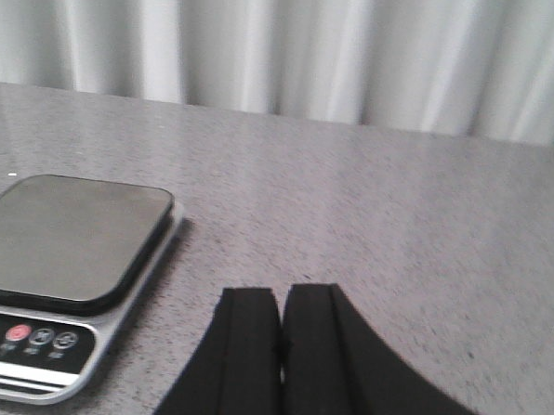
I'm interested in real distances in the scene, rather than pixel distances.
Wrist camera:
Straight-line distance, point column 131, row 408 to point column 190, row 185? Approximately 25.9cm.
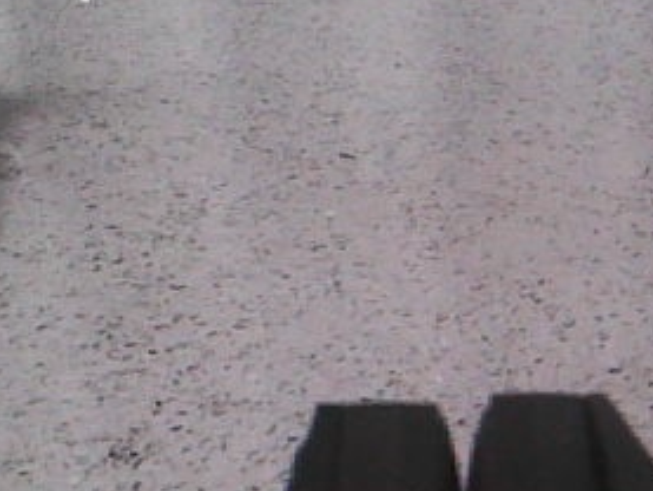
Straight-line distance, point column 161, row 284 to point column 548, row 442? Approximately 20.5cm.
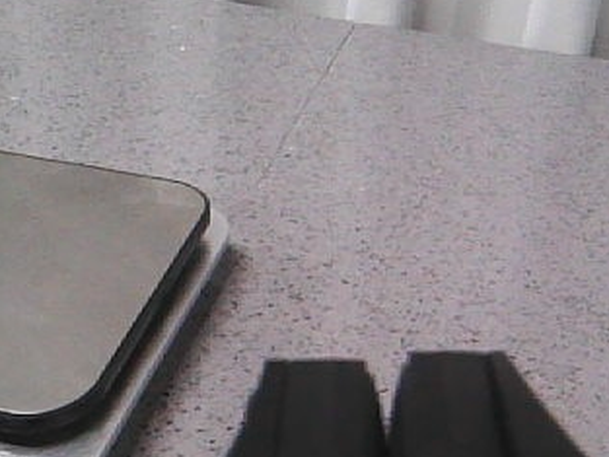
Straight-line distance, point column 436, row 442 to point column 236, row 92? Approximately 49.4cm.
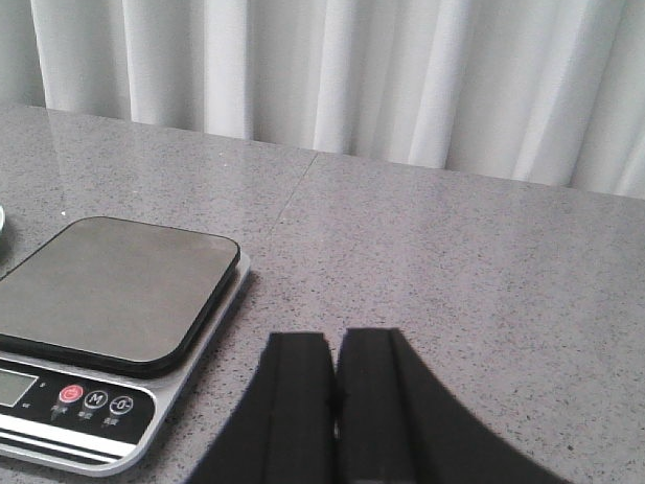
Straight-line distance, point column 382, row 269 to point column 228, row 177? Approximately 23.5cm.
